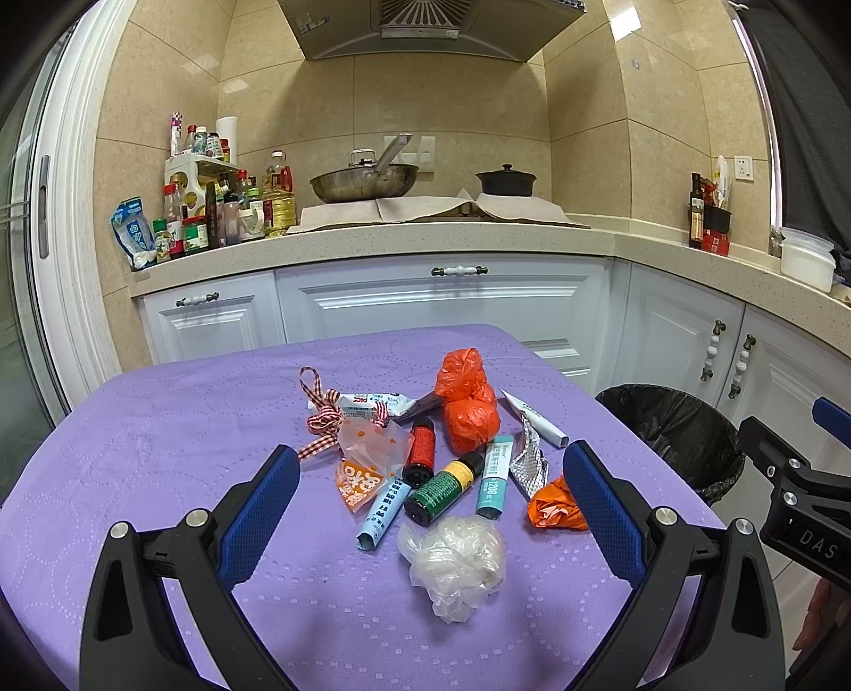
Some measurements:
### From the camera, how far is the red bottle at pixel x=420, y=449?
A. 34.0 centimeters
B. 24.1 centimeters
B. 24.1 centimeters

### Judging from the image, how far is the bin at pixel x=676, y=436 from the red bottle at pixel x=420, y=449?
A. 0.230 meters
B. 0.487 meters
B. 0.487 meters

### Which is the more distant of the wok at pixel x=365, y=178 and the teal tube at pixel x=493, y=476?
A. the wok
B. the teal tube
A. the wok

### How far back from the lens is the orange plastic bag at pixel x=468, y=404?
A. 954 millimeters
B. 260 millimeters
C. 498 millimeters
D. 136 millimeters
B. 260 millimeters

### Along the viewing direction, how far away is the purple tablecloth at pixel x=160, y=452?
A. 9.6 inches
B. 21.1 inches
A. 9.6 inches

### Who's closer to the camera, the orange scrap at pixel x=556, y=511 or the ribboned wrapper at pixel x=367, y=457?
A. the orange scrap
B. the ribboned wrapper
A. the orange scrap

